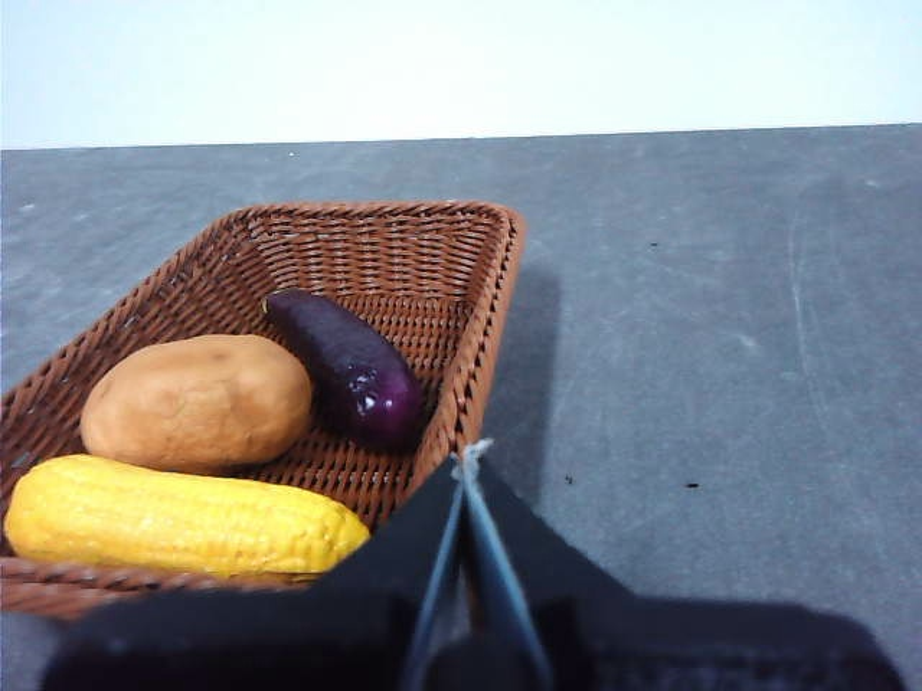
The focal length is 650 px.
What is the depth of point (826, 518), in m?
0.260
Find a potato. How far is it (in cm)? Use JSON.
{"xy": [196, 402], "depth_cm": 25.0}
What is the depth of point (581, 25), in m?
0.652
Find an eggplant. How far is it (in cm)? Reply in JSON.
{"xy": [347, 367], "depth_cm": 28.0}
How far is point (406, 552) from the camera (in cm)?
8.9
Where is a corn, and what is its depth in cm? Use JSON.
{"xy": [180, 516], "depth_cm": 21.8}
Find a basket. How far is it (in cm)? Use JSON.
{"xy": [476, 308], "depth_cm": 31.0}
